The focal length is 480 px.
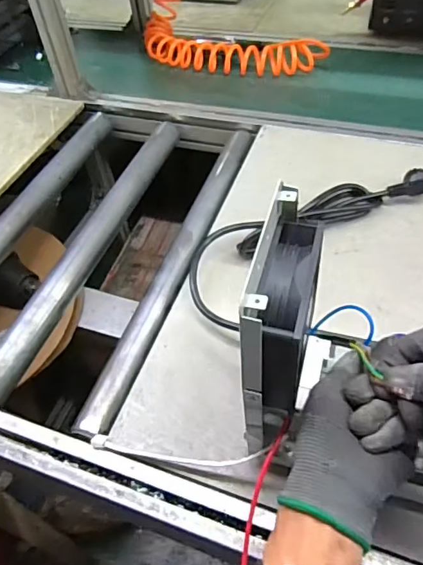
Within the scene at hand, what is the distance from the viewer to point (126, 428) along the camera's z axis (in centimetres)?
51.9

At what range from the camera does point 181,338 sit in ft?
1.910

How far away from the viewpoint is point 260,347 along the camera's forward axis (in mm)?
325

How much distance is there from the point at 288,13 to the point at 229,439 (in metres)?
1.066

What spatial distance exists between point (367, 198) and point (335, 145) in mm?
162

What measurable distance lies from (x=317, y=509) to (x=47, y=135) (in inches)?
32.00

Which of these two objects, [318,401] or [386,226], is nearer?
[318,401]

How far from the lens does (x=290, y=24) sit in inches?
43.44

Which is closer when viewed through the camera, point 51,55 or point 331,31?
point 51,55

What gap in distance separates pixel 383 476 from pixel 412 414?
4.8 centimetres

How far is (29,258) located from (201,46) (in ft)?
1.891

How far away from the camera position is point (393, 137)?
0.794 m

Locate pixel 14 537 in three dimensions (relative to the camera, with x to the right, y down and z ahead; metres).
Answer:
(-0.325, 0.414, 0.826)

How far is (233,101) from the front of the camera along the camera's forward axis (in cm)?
90.7

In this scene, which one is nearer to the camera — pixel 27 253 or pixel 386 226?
pixel 386 226

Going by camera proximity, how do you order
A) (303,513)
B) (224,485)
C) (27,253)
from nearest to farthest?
1. (303,513)
2. (224,485)
3. (27,253)

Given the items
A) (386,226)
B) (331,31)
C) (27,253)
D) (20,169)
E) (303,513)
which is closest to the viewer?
(303,513)

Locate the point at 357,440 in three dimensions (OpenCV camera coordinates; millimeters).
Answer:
(107, 113, 358)

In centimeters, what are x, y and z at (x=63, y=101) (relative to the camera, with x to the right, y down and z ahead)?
(-30.8, -37.8, 96.1)

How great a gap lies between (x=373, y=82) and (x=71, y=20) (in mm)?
809

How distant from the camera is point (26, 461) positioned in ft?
1.669

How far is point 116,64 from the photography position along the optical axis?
1184 millimetres

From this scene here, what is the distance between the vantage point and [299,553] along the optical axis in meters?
0.338
